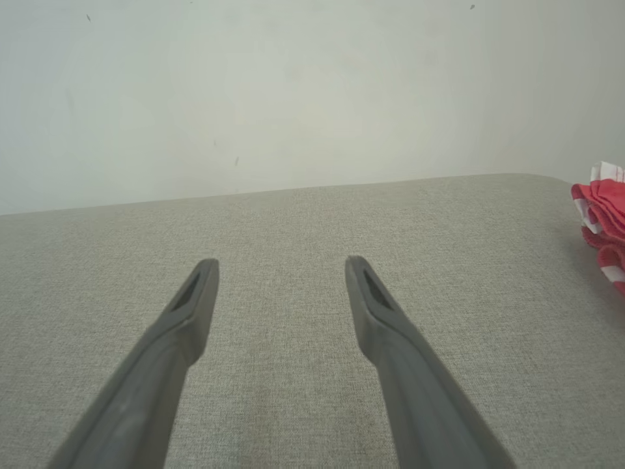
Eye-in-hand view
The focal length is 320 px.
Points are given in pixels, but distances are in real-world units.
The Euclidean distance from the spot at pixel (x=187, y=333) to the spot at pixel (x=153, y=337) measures nine millimetres.
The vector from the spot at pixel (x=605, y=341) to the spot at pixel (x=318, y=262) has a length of two hundred two millimetres.
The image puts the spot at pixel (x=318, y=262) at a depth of two hundred seventy-nine millimetres.
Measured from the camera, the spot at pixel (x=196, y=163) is five hundred ninety-nine millimetres away.
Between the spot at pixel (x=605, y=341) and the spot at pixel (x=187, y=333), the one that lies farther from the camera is the spot at pixel (x=605, y=341).
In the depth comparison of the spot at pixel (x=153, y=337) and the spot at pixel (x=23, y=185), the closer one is the spot at pixel (x=153, y=337).
